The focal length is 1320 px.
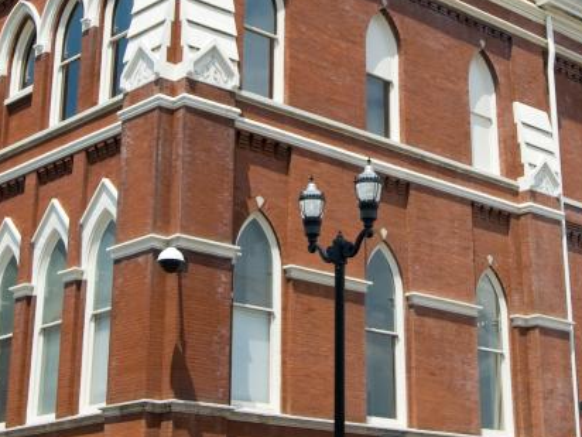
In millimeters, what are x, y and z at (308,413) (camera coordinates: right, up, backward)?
(255, -2853, -19700)

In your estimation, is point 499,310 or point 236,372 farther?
point 499,310

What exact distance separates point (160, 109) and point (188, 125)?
0.47 meters

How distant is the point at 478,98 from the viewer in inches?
989

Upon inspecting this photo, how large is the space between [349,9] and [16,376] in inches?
328

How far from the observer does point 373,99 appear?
23036 millimetres

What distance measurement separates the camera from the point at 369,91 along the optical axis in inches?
905

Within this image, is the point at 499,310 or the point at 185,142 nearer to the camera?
the point at 185,142

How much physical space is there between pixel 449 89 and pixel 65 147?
24.1 ft

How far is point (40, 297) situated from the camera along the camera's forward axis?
21354 millimetres

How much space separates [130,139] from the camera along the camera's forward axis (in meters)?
19.3

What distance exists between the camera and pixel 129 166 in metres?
19.2

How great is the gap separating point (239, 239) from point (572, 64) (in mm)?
10723

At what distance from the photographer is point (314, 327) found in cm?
2024

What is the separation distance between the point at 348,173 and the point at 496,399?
4.97 meters

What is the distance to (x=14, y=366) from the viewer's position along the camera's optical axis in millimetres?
21078

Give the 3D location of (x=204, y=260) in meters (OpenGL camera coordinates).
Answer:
(-1.23, -0.59, -18.67)

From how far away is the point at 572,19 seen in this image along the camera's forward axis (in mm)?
27144

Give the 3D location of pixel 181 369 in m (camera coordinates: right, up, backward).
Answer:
(-1.49, -2.03, -18.02)

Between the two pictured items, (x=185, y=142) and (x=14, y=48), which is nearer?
(x=185, y=142)

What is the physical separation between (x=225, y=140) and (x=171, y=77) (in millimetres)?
1238
